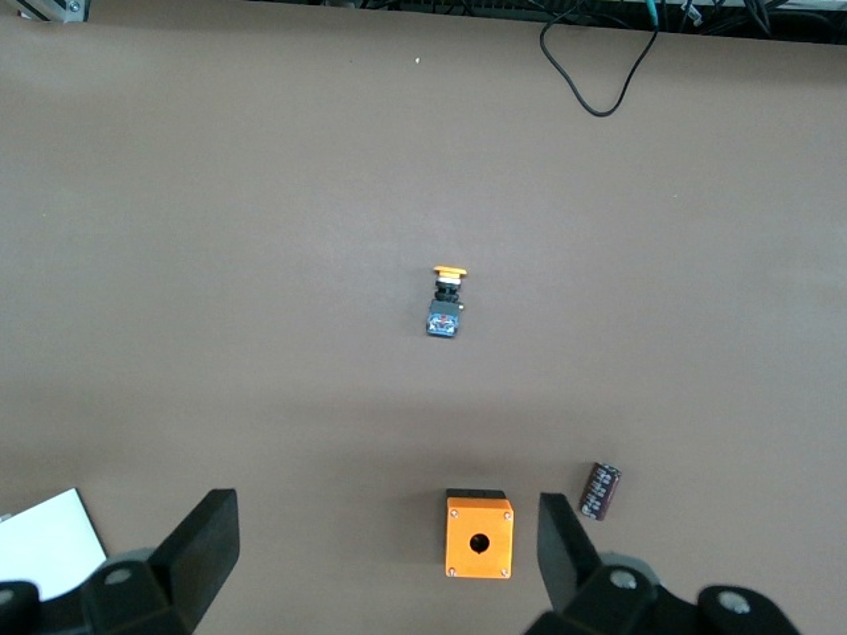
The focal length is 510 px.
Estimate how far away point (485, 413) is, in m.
0.621
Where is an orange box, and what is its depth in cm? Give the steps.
Pixel: (481, 515)
Edges: (477, 577), (481, 490)
Span in the image = sqrt((481 - 477)**2 + (577 - 490)**2) = 87 px
Actual span ~ 9.4 cm
Distance = focal length * actual span / span in the image = 510 * 9.4 / 87 = 55.1 cm
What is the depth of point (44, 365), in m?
0.619
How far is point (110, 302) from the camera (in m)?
0.618
